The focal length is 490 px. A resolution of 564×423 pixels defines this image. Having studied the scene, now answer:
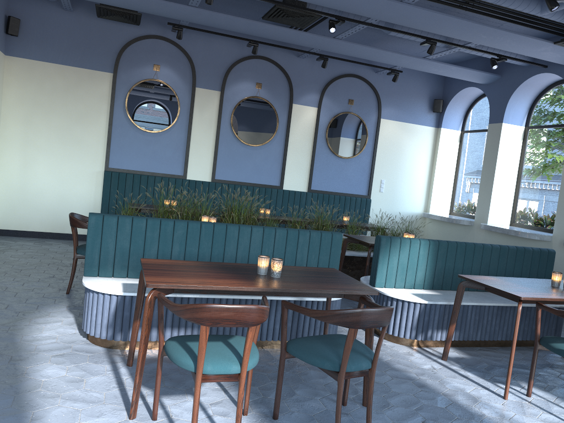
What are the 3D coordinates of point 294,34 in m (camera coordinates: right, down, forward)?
(0.18, -2.53, 7.01)

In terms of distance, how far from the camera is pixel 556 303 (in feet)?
12.5

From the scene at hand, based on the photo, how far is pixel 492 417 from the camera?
10.6 feet

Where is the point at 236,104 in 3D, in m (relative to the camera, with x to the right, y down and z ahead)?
(-0.78, -1.83, 8.34)

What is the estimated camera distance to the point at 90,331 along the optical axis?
3.61m

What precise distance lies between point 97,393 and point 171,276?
0.84 m

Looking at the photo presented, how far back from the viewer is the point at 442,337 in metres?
4.49

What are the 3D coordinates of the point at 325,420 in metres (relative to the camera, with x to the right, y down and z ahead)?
(0.26, 1.25, 2.92)

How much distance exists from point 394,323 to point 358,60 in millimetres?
5898

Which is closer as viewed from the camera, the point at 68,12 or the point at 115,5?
the point at 115,5

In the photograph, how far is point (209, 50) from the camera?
26.6 ft

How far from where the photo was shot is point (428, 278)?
4862 mm

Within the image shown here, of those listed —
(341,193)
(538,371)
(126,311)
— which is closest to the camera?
(126,311)

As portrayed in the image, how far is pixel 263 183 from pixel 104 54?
10.8 ft

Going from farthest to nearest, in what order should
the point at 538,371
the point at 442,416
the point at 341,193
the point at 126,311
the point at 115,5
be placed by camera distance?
the point at 341,193 > the point at 115,5 > the point at 538,371 > the point at 126,311 > the point at 442,416

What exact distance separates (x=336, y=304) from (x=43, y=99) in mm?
5761

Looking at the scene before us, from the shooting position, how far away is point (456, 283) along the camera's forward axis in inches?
196

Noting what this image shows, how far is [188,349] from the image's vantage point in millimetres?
2521

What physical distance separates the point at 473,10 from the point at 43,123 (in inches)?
249

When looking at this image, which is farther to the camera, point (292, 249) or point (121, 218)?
point (292, 249)

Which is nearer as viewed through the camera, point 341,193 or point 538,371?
point 538,371

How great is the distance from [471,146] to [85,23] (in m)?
7.13

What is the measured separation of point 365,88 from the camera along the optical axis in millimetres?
9075
